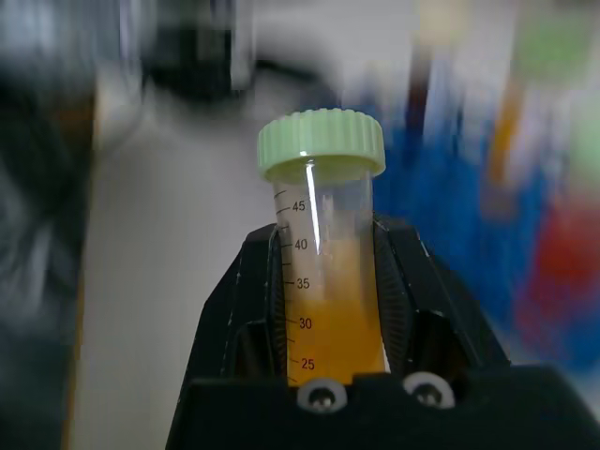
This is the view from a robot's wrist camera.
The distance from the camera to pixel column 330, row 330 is 9.2cm.
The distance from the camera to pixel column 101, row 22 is 23.6cm.
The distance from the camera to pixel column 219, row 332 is 6.4cm.
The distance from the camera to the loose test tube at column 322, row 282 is 9.2cm.
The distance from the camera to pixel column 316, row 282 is 9.2cm.
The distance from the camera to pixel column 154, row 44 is 23.9cm.
